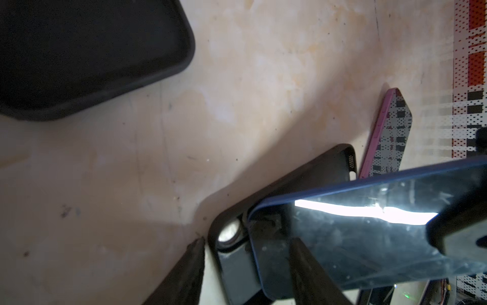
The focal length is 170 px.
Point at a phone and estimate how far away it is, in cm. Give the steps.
Location: (359, 221)
Edge pixels: (364, 178), (385, 285)
Apparent span = sqrt((385 - 364)^2 + (285 - 178)^2) = 109 px
Real span: about 6.9 cm
Depth = focal length * real span / apparent span = 170 * 6.9 / 109 = 10.8 cm
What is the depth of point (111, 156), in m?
0.075
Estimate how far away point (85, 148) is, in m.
0.070
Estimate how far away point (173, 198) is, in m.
0.089
